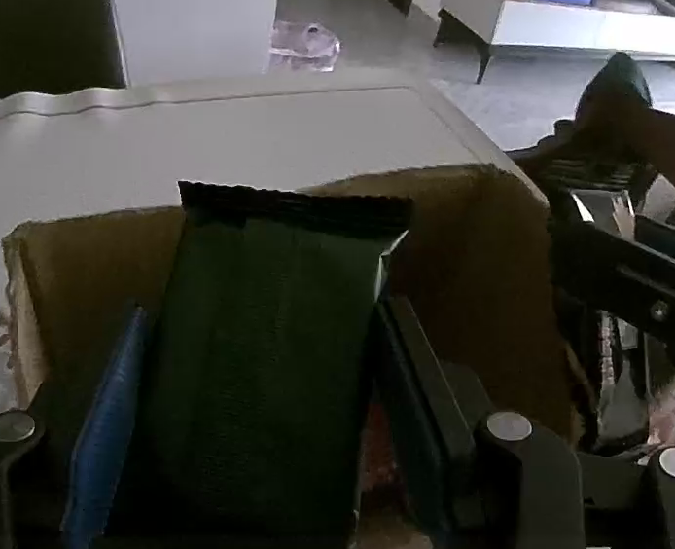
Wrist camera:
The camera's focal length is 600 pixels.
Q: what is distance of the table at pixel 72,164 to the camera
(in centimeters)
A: Maybe 46.2 cm.
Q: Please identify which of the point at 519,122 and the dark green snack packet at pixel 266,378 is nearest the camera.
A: The dark green snack packet at pixel 266,378 is closest.
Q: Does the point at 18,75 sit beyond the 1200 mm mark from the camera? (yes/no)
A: No.
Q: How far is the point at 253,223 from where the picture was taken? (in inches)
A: Around 5.1 in.
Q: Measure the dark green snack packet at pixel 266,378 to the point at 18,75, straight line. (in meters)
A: Roughly 0.559 m.
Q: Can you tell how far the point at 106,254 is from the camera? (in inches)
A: It's roughly 8.8 in from the lens.
